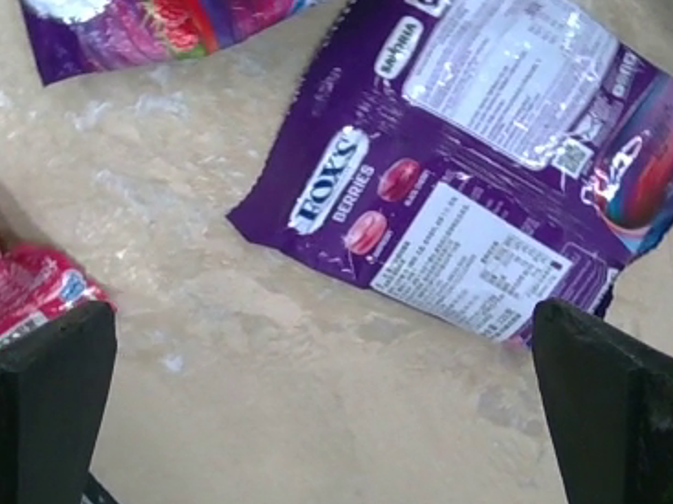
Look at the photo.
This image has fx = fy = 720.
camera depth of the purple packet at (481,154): 26.6 centimetres
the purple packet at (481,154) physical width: 14.5 centimetres
